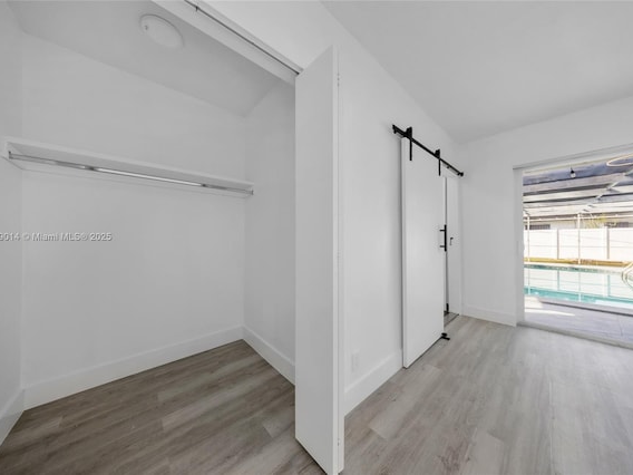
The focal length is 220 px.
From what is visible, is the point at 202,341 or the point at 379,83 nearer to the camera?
the point at 379,83

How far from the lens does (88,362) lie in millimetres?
1733

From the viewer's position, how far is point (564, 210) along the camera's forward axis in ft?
18.2

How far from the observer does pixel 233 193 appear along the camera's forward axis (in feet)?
7.89

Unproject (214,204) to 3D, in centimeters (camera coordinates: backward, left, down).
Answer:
(-235, 107, -35)

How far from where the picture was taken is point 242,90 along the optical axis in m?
2.14

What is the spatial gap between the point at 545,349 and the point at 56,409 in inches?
166

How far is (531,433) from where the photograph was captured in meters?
1.24

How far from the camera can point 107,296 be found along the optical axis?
71.6 inches

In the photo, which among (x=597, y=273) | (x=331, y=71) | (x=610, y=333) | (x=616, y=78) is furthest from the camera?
(x=597, y=273)

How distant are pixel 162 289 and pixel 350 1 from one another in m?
2.68

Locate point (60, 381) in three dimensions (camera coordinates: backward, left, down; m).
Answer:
(-1.62, 1.81, 1.03)

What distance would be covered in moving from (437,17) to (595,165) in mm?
3513

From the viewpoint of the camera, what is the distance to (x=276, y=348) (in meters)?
1.98

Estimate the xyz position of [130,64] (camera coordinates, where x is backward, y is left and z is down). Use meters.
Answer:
(-1.85, 1.51, -1.43)

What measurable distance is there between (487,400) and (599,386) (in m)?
1.02

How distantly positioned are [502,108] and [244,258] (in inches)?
135

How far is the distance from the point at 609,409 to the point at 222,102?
160 inches

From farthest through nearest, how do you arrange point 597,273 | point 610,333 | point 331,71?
point 597,273
point 610,333
point 331,71

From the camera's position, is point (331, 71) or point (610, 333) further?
point (610, 333)

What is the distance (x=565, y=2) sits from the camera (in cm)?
133

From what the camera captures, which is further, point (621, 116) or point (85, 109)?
point (621, 116)

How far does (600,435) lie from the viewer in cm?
122
